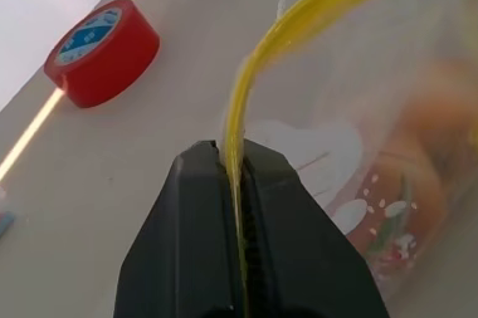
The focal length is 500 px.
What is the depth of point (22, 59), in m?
0.820
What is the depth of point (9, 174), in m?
0.466
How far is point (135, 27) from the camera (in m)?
0.454
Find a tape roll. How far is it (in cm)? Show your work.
Location: (108, 49)
Endpoints: (65, 91), (142, 15)
Apparent span = √((142 − 65)² + (91 − 15)²) = 108 px
Actual span ≈ 10.1 cm
Distance from the camera = focal length × actual span ÷ apparent span = 500 × 10.1 ÷ 108 = 46.8 cm
